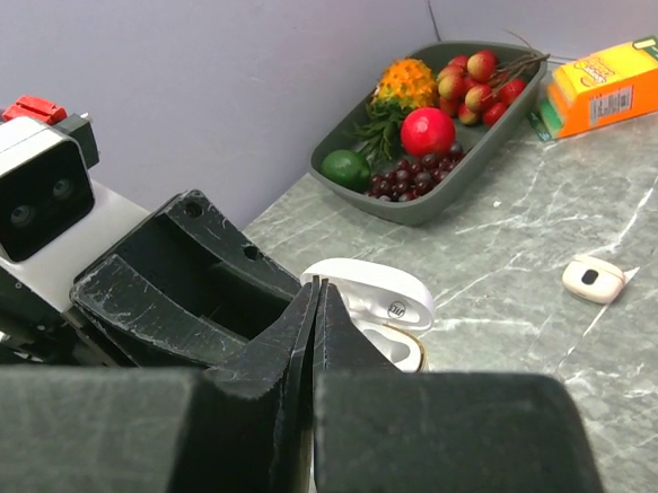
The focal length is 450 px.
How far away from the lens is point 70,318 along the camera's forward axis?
17.6 cm

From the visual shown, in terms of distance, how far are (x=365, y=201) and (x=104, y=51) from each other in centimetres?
38.9

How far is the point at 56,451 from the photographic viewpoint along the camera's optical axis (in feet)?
0.10

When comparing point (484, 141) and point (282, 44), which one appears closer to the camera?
point (484, 141)

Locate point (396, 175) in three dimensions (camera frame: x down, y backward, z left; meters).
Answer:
(-0.100, -0.619, -0.095)

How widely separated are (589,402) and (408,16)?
28.14 inches

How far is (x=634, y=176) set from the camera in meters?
0.52

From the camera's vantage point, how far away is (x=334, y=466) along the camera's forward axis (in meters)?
0.03

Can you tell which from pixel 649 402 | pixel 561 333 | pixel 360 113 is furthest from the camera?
pixel 360 113

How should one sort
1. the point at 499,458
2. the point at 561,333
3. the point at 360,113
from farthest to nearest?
the point at 360,113, the point at 561,333, the point at 499,458

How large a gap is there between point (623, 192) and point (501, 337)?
0.776 ft

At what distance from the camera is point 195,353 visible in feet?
0.55

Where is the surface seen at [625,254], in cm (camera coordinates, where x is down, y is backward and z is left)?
(0.8, -47.0, -32.1)

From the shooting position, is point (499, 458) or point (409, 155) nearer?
point (499, 458)

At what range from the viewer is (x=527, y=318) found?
0.47 m

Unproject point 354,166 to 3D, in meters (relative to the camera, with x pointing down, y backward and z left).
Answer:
(-0.120, -0.662, -0.039)

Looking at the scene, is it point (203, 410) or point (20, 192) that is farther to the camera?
point (20, 192)

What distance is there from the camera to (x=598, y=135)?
1.905 feet

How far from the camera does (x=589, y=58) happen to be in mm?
578

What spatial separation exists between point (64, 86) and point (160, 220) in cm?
48.4

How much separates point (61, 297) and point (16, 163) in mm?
56

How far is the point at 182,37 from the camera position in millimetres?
611
